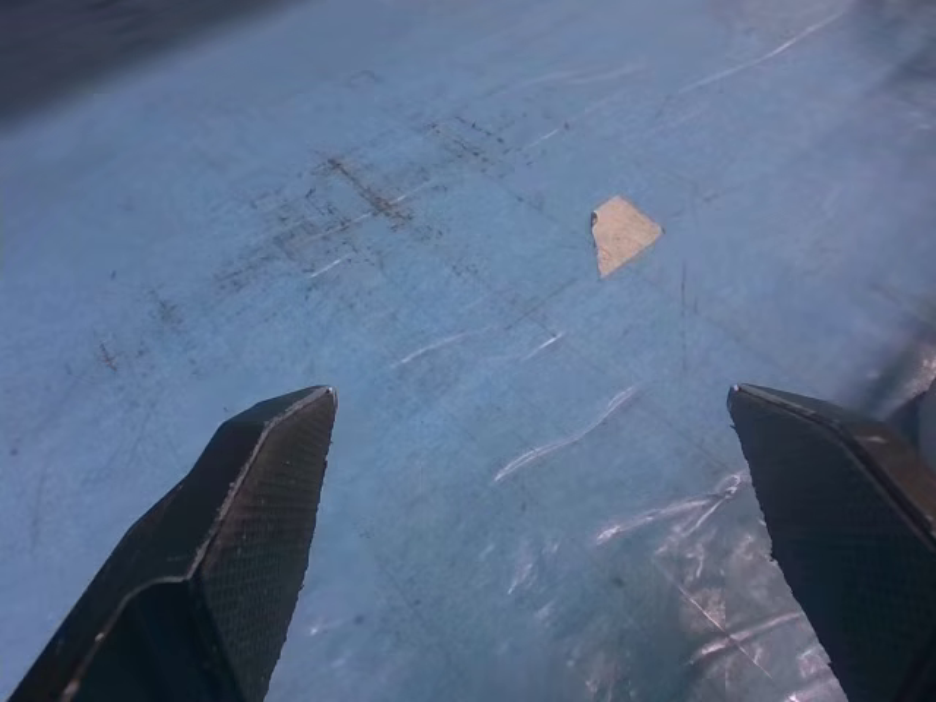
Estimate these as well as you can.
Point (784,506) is 2 inches above the tabletop.
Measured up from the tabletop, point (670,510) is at 0 inches.
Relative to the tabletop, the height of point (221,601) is 3 inches.
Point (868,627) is 2 inches above the tabletop.
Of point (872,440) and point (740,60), point (740,60) is lower.
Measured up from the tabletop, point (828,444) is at 2 inches.
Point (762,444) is 2 inches above the tabletop.
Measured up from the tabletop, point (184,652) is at 3 inches.
